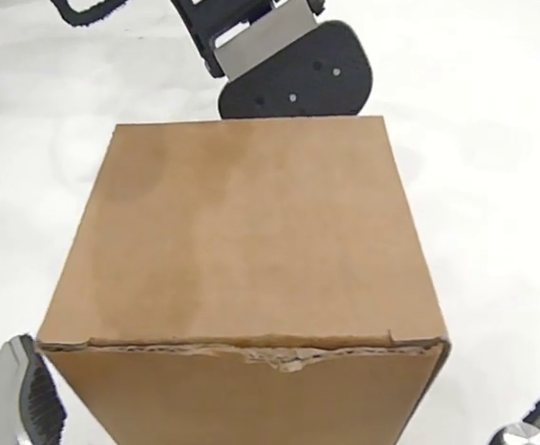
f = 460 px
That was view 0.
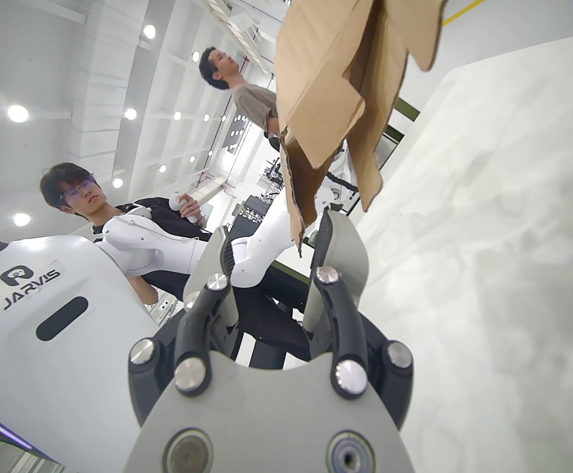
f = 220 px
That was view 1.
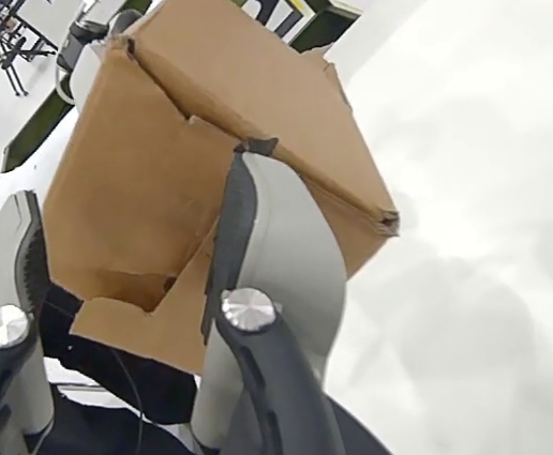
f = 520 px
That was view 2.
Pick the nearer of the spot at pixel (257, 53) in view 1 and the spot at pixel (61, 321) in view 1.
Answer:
The spot at pixel (61, 321) in view 1.
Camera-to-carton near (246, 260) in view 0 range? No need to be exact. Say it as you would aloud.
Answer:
Ninety-four millimetres.
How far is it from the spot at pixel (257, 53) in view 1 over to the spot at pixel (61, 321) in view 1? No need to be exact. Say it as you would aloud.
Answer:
Seven thousand five hundred fifty-four millimetres.
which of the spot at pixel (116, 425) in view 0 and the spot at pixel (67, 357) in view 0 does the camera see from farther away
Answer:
The spot at pixel (116, 425) in view 0.
